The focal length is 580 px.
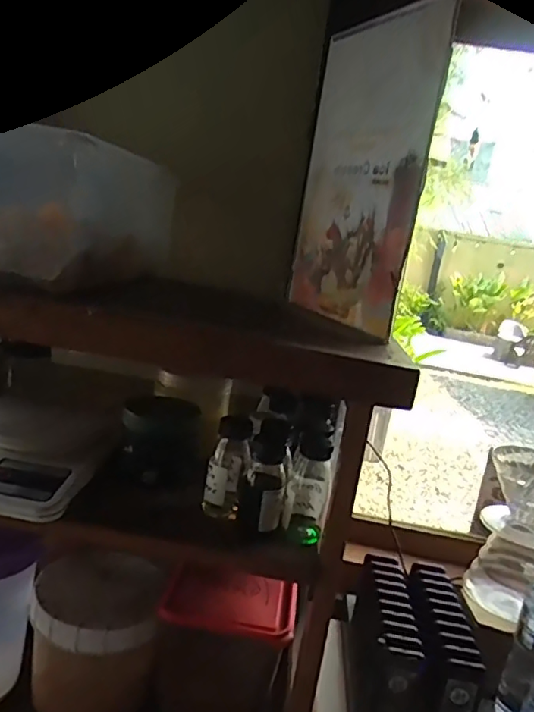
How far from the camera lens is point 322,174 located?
631mm

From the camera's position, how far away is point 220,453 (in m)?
0.552

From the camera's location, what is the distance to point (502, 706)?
71.0cm

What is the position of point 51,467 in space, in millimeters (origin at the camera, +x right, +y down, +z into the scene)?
(-202, 104, 547)

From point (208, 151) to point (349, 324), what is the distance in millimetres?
365

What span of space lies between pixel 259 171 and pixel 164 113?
14.9 centimetres

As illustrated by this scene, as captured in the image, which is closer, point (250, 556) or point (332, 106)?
point (250, 556)

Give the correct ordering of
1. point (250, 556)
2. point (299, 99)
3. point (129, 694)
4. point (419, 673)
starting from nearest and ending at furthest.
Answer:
1. point (250, 556)
2. point (129, 694)
3. point (419, 673)
4. point (299, 99)

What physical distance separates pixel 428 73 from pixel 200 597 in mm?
520

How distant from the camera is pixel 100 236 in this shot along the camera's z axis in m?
0.531

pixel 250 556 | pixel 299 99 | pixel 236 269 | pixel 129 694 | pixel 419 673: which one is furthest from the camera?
pixel 236 269

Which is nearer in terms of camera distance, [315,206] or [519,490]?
[315,206]

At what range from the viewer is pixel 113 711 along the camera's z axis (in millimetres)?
570

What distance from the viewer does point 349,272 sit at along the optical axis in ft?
1.937

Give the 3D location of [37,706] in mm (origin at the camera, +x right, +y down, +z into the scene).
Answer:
(-232, 354, 590)

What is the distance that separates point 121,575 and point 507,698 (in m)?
0.492

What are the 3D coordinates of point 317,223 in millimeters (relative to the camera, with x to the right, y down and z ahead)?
(55, -145, 635)

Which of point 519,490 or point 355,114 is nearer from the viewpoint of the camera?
point 355,114

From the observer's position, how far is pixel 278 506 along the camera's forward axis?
52.7 centimetres

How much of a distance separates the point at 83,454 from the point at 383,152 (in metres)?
0.412

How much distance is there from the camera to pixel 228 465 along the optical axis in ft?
1.889

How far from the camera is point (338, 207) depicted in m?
0.602

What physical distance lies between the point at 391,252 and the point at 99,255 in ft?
0.873
